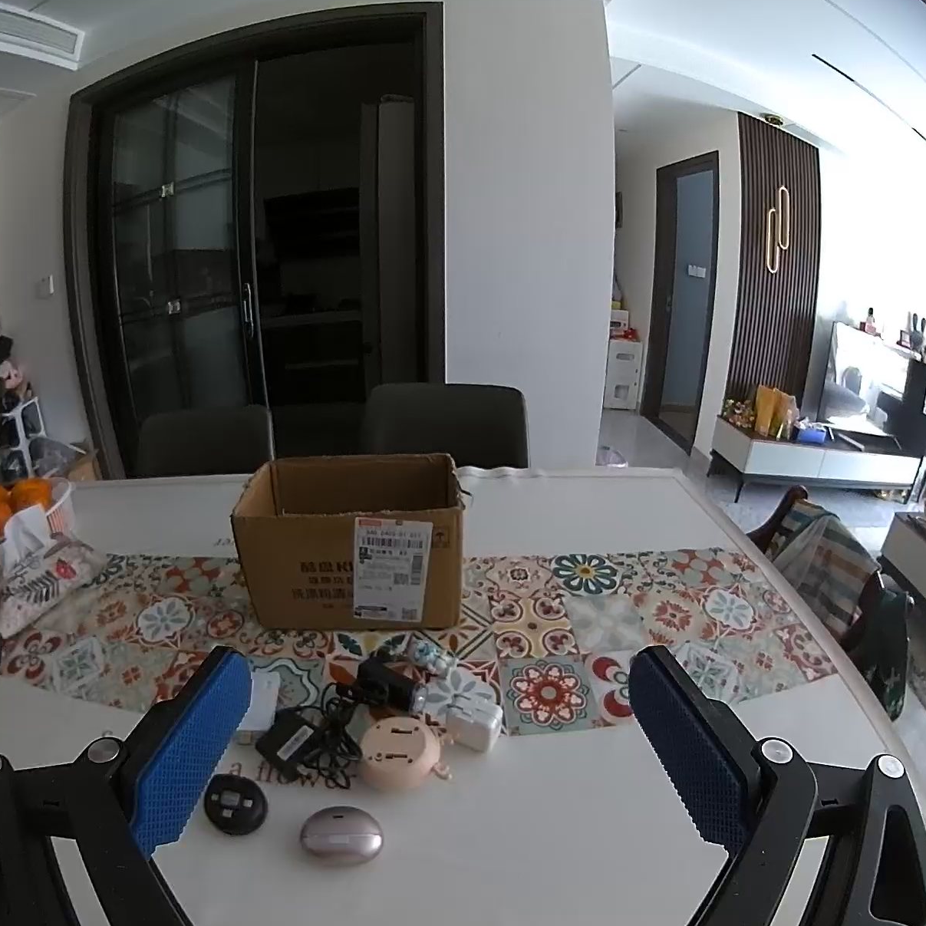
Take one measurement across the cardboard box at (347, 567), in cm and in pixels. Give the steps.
Physical size ≈ 20.4 cm
Opposite edges: (346, 457), (349, 628)
Size in the image = √((349 - 346)² + (628 - 457)²) = 171 px
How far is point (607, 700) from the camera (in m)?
0.43
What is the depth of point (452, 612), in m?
0.51
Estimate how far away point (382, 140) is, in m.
1.39
